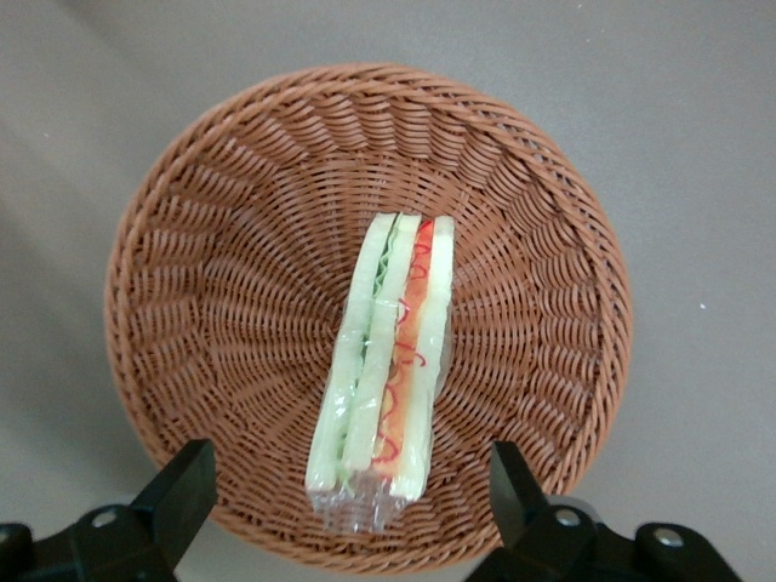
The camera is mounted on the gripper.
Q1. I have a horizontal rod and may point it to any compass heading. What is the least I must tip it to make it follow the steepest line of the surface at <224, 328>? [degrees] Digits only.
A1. 4

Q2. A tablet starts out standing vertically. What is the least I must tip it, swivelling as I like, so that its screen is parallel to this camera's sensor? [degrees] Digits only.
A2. 78

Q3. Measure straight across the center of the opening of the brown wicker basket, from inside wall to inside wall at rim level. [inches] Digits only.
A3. 10.7

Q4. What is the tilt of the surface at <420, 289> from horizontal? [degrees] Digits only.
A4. 41

